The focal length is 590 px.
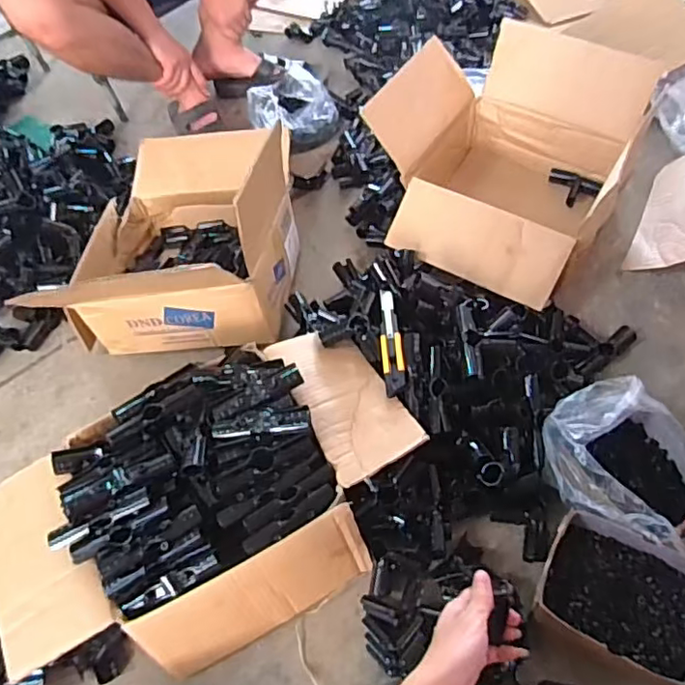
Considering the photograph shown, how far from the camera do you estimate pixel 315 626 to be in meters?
0.79

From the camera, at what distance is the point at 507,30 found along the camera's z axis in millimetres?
1140

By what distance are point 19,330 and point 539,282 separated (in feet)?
3.06

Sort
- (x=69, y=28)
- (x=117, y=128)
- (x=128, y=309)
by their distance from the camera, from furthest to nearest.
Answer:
(x=117, y=128) > (x=69, y=28) > (x=128, y=309)

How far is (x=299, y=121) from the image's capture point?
1409mm

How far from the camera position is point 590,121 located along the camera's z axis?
3.776ft

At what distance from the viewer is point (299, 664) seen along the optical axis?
0.76m

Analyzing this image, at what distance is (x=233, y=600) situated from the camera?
752 millimetres

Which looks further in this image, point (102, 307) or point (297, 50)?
point (297, 50)

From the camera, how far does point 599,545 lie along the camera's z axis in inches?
29.65

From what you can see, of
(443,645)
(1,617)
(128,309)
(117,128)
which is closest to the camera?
(443,645)

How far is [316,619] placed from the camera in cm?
80.0

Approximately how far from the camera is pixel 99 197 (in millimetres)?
1256

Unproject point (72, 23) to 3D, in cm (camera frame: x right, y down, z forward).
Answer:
(-48.7, -57.8, 116.5)

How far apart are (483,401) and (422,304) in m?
0.18

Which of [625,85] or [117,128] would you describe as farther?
[117,128]

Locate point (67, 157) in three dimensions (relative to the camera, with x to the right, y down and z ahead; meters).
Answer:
(-0.584, -0.390, 1.349)

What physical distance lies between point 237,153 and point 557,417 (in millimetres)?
844

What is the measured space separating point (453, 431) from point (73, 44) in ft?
3.25

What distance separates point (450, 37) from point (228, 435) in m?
1.31

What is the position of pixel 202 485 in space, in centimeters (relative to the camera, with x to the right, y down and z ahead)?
(-17.9, 18.8, 77.5)

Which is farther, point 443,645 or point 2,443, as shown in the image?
point 2,443

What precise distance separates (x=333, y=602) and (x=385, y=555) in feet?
0.34
